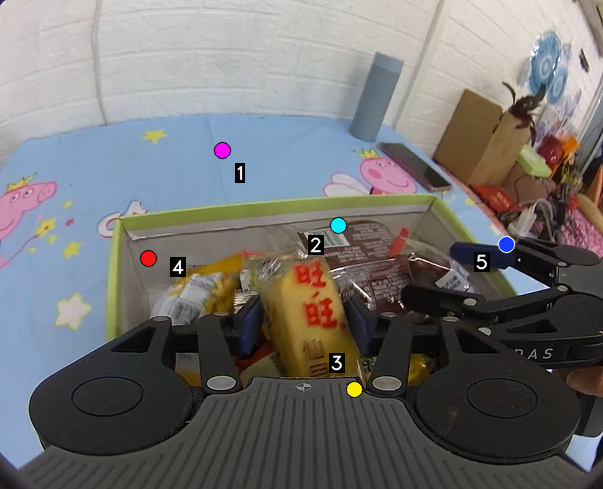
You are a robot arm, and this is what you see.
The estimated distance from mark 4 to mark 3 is 7 in.
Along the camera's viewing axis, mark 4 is 7 in out.
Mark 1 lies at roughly 16 in from the camera.
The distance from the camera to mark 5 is 8 in.
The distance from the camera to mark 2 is 8 in.
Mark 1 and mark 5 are 15 in apart.
